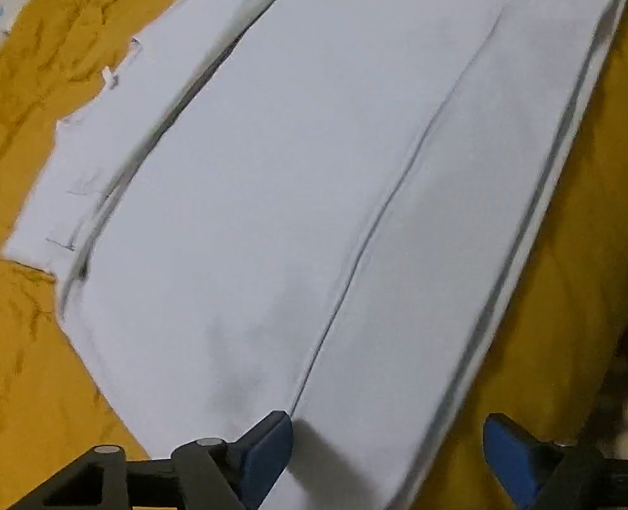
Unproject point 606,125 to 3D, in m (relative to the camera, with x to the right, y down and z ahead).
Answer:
(0.121, -0.059, 0.166)

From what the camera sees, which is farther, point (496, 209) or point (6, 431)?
point (6, 431)

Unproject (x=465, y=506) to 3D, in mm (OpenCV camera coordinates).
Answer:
(48, 82, 130)

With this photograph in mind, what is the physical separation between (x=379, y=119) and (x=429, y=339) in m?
0.10

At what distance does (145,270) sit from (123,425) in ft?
0.28

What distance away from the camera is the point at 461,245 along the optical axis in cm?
15.1

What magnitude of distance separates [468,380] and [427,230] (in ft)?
0.17

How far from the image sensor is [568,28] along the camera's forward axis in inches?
6.81

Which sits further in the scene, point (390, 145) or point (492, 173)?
point (390, 145)

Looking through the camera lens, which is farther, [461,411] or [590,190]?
[590,190]

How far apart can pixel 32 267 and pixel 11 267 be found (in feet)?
0.28

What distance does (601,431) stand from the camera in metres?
0.18

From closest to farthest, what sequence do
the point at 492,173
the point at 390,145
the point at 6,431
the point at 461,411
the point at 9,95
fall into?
the point at 461,411 < the point at 492,173 < the point at 390,145 < the point at 6,431 < the point at 9,95

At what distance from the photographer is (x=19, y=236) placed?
0.46 meters

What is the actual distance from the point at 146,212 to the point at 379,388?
21.0 cm

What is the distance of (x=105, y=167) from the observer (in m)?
0.39

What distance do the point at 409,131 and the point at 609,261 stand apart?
0.10 m

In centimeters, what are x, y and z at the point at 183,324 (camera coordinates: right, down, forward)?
(-6.1, 3.1, 21.0)

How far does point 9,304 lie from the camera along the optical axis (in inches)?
16.15

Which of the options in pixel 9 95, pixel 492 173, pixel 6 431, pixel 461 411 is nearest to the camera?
pixel 461 411

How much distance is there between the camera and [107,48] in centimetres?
68.8

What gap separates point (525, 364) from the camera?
0.463 ft

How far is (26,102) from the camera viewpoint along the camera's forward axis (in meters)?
0.98
